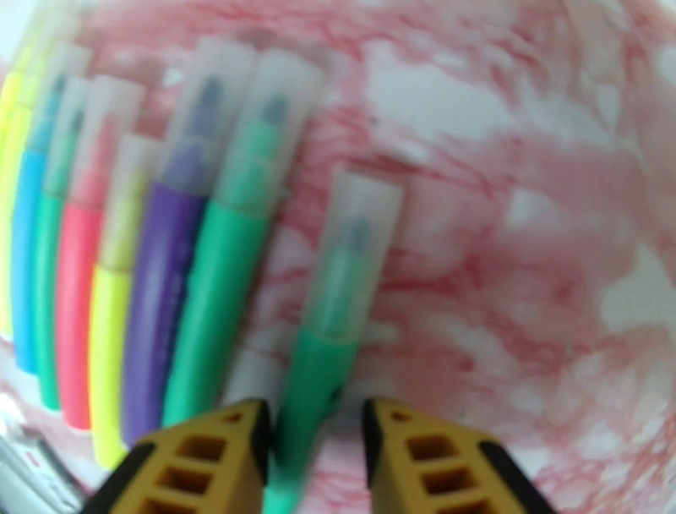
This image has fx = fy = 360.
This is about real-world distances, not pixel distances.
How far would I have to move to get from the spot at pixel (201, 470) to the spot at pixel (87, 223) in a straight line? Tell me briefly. Straight line: 7.1 cm.
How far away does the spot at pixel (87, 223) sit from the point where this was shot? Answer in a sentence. I'd say 8.2 cm.
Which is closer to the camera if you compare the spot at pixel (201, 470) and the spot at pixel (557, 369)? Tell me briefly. The spot at pixel (201, 470), it seems.
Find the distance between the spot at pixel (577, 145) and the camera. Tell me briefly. Around 7.2 cm.
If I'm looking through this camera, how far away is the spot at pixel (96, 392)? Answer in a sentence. It's roughly 9.2 cm from the lens.
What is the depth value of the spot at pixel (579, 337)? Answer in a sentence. I'd estimate 8.1 cm.
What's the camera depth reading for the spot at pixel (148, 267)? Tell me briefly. Somewhere near 7.9 cm.
